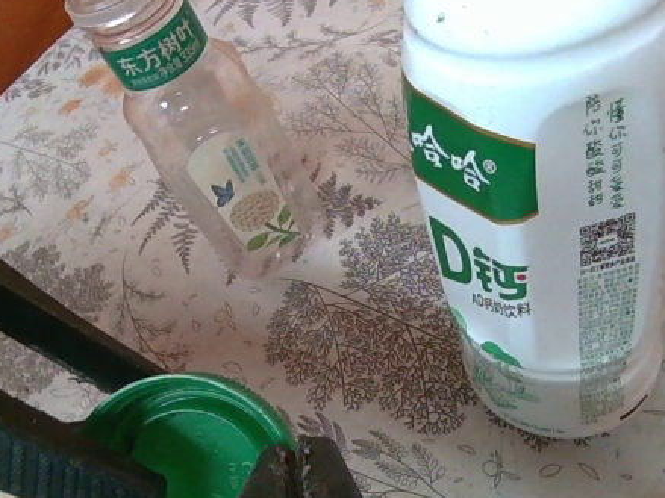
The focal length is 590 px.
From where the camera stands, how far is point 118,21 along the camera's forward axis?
0.204 meters

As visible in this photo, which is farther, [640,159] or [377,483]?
[377,483]

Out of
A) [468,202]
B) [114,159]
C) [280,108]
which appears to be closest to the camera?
[468,202]

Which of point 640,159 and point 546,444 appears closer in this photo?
point 640,159

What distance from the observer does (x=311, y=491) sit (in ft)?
0.236

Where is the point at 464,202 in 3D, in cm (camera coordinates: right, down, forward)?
(2.9, -1.0, 13.3)

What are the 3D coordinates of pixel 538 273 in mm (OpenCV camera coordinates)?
(46, 5, 135)

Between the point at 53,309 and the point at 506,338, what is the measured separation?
11.5 cm

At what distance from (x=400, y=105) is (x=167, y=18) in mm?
171

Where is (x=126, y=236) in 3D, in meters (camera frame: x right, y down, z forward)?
(-0.128, -0.008, 0.357)

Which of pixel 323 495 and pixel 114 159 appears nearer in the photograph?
pixel 323 495

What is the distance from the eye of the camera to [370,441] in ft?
0.771

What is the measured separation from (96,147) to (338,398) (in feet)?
0.948

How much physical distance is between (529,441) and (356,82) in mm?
242

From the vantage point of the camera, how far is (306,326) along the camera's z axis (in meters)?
0.278

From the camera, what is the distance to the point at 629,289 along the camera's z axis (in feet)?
0.469

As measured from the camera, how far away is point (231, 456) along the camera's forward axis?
0.101 m

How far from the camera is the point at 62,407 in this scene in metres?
0.292

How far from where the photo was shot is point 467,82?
10.8 centimetres

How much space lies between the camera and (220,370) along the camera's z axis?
0.909 feet

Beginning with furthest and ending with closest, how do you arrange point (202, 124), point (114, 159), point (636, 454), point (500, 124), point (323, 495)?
1. point (114, 159)
2. point (202, 124)
3. point (636, 454)
4. point (500, 124)
5. point (323, 495)

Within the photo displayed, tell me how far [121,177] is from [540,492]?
1.040 feet

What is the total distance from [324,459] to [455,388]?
0.543ft
